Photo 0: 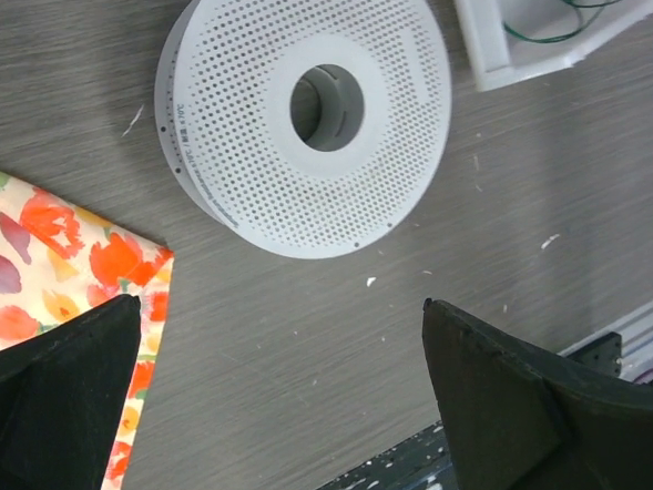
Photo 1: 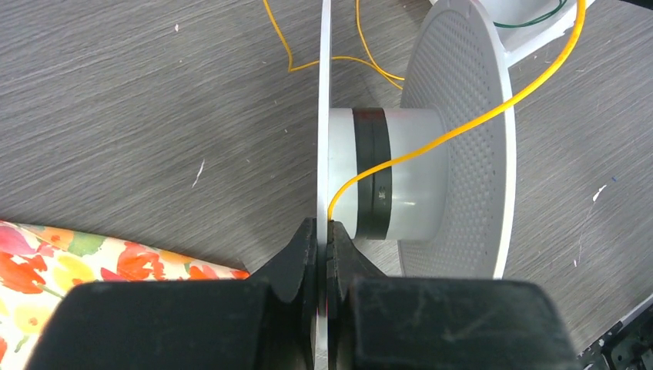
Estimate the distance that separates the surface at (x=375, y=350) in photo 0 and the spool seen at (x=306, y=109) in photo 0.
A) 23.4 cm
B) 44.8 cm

A) 23.4 cm

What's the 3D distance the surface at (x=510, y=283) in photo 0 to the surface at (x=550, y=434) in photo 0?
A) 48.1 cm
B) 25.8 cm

A) 48.1 cm

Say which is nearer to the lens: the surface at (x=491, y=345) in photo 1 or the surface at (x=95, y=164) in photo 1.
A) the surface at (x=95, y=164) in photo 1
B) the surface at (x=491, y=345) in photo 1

B) the surface at (x=491, y=345) in photo 1

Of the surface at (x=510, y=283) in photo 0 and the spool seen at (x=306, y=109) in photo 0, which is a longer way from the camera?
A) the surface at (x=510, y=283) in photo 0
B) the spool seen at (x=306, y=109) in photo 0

A) the surface at (x=510, y=283) in photo 0

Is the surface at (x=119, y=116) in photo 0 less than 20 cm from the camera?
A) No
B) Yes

A) No

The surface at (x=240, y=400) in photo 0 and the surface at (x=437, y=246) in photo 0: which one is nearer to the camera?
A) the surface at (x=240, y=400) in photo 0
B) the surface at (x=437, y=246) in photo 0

A) the surface at (x=240, y=400) in photo 0

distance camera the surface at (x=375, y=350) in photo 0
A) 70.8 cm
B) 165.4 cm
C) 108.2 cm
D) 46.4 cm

D) 46.4 cm

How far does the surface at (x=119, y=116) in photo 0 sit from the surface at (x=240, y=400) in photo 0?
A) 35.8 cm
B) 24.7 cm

B) 24.7 cm

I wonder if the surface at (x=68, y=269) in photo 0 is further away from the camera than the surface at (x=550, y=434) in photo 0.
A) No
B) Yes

B) Yes

